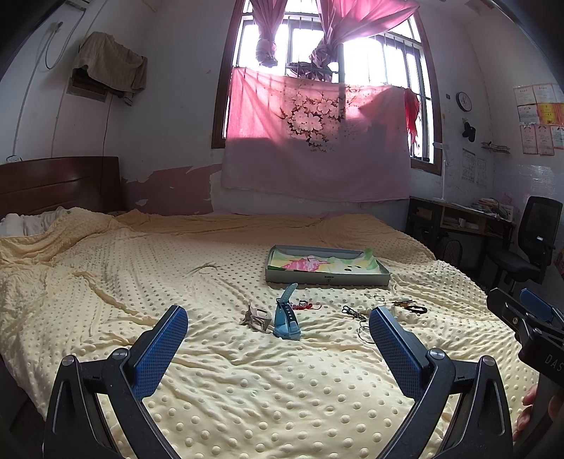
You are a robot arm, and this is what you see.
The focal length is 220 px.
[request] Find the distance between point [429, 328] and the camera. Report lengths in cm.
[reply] About 34.0cm from the camera.
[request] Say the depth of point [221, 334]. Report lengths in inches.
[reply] Estimated at 12.7in.
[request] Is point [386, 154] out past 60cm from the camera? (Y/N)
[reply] Y
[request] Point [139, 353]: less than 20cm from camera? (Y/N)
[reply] Y
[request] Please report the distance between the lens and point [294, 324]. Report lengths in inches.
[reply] The depth is 14.2in.
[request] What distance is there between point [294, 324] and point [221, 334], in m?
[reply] approx 0.126m
